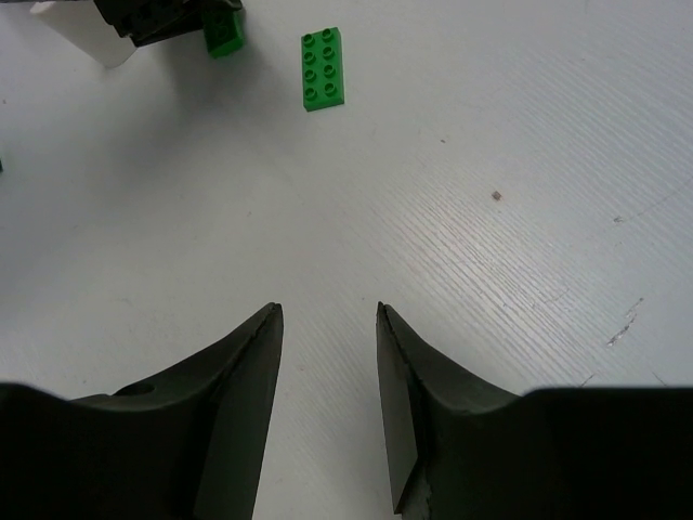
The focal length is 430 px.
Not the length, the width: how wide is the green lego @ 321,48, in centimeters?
About 3.2 cm, judging by the image.
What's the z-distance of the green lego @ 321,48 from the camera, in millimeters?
That's 337 mm.
